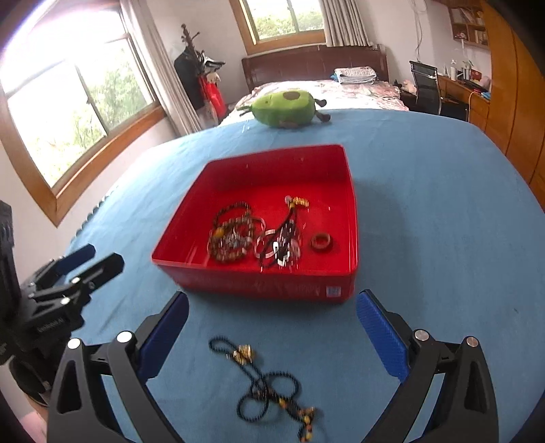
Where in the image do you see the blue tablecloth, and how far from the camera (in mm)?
[443, 239], 223 mm

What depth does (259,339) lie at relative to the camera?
21.5 centimetres

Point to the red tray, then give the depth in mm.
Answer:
(259, 283), 211 mm

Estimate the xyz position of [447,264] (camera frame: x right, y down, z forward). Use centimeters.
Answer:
(23.0, 4.2, 20.0)

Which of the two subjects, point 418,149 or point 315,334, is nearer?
point 315,334

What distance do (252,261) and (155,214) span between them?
295mm

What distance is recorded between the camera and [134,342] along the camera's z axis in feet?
0.198

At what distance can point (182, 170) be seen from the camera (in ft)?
1.771

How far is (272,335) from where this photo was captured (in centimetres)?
21.5

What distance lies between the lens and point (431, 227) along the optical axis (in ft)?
0.788

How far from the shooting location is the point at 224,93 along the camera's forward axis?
7.819 feet

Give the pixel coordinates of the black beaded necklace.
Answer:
(269, 385)

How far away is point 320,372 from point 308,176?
0.993 ft

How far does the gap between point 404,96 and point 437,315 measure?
249.7cm

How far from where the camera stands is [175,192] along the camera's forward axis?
464 millimetres

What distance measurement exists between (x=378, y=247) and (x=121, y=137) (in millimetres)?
1891

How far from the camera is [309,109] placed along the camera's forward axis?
0.490 metres

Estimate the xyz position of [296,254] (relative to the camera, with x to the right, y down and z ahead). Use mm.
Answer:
(31, 28, 266)

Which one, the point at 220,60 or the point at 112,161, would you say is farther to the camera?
the point at 220,60

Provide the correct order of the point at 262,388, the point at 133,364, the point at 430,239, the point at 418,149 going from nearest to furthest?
1. the point at 133,364
2. the point at 262,388
3. the point at 430,239
4. the point at 418,149
